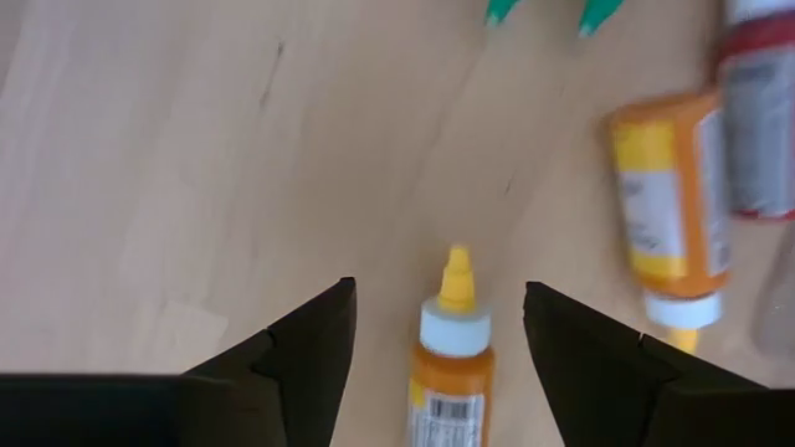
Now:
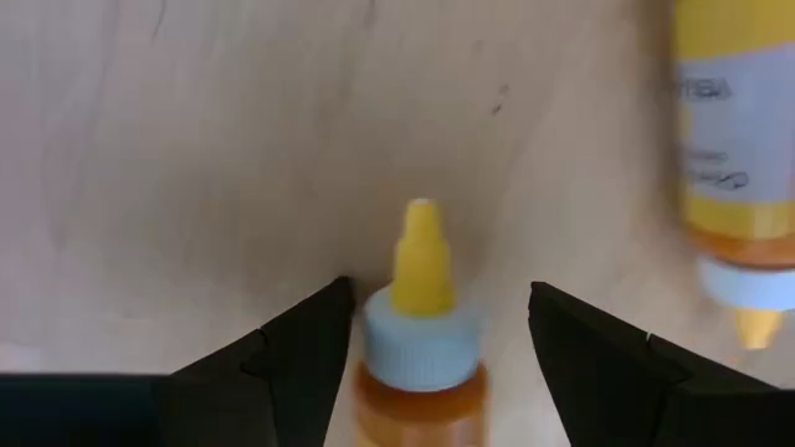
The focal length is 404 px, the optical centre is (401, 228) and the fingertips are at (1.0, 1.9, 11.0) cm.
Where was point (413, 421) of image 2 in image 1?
[446, 373]
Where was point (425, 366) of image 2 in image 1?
[455, 342]
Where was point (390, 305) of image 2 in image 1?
[436, 306]
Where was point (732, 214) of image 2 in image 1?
[656, 262]
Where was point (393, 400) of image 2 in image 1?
[435, 360]
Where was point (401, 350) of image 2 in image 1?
[442, 330]
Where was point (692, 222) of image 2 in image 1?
[636, 267]
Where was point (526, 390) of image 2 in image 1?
[523, 375]
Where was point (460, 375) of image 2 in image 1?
[477, 350]
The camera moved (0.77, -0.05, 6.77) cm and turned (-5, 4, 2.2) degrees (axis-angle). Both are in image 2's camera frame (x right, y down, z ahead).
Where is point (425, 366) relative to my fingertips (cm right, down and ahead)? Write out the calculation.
Same point in image 1: (455, 342)
Lens distortion: small
Without the rotation = (455, 342) rotated by (5, -4, -2.2) degrees = (429, 303)
Shift in y = 303 - 366 = -63 px
Pixels from centre = 303 - 228 = 75 px
Depth = (focal length * move down - pixels from centre * move ahead) / shift = (404 * (-0.05) - 75 * 6.77) / (-63) = (-20.2 - 507.75) / (-63) = -527.95 / (-63) = 8.4 cm
Right of the camera = (x - centre x) * depth / focal length = (425 - 401) * 8.4 / 404 = 0.5 cm
Down from the camera = (y - centre y) * depth / focal length = (366 - 228) * 8.4 / 404 = 2.9 cm
Offset = (right, down, depth) - fingertips = (0.5, 2.9, 8.4) - (1.0, 1.9, 11.0) = (-0.5, 1.0, -2.6) cm
Would the fingertips close on that exact spot? maybe
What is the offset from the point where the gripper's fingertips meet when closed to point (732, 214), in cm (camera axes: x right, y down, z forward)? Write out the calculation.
Same point in image 1: (656, 262)
Lens distortion: small
Without the rotation = (656, 262) rotated by (5, -4, -2.2) degrees = (618, 217)
Shift in x = 618 - 732 = -114 px
Pixels from centre = 618 - 401 = 217 px
Depth = (focal length * move right - pixels from centre * move ahead) / shift = (404 * 0.77 - 217 * 6.77) / (-114) = (311.08 - 1469.09) / (-114) = -1158.01 / (-114) = 10.2 cm
Right of the camera: about 8.5 cm
Down from the camera: about -0.4 cm
Offset = (right, down, depth) - fingertips = (8.5, -0.4, 10.2) - (1.0, 1.9, 11.0) = (7.5, -2.3, -0.8) cm
Would the fingertips close on that exact spot? no
